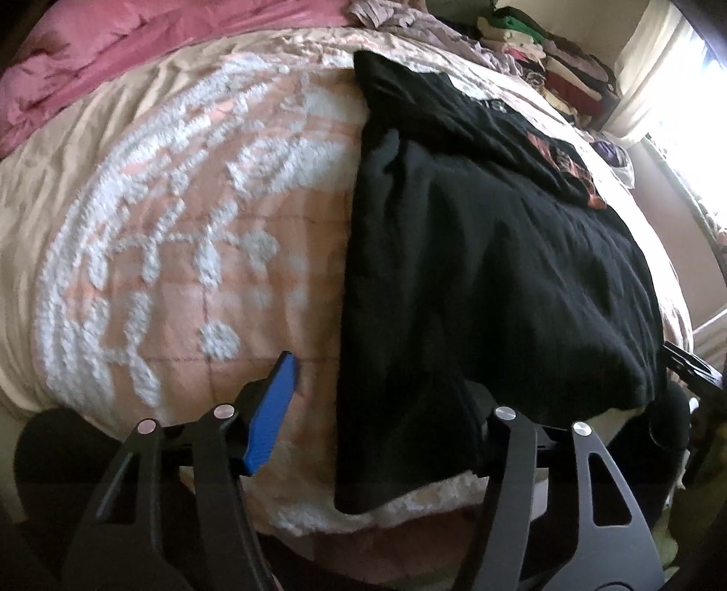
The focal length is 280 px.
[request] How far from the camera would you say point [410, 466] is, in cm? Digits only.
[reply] 10.3
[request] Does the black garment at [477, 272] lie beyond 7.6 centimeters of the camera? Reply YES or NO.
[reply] YES
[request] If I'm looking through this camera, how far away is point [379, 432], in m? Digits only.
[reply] 0.105
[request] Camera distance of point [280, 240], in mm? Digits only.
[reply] 140
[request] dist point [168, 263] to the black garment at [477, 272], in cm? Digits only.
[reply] 16.4
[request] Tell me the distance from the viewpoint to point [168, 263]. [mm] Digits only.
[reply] 118
